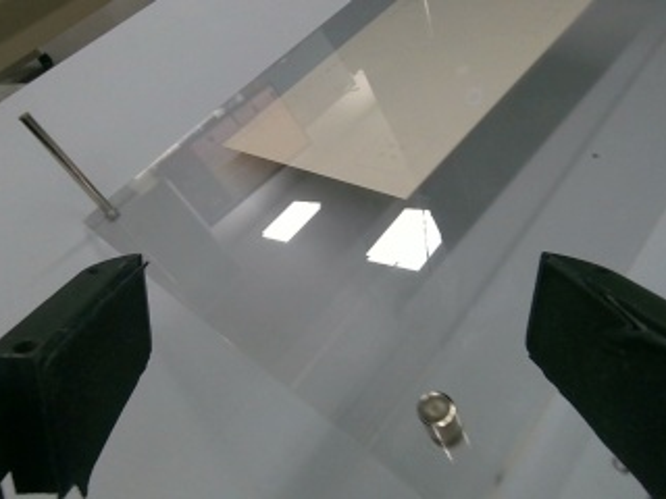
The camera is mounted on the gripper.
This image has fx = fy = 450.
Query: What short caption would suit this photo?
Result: Gripper above a clear panel
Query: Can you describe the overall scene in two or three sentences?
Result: Two dark gripper fingers reach in from the left and right edges over a pale surface. Between and beyond them is a shiny, see-through panel with bright reflections, a beige rectangular area and some metal posts.
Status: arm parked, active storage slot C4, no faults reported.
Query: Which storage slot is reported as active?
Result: The active storage slot is C4.
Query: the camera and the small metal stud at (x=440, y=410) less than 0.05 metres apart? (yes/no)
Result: No
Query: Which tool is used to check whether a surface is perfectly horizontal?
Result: A spirit level
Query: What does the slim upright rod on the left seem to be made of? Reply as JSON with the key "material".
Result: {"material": "metal"}
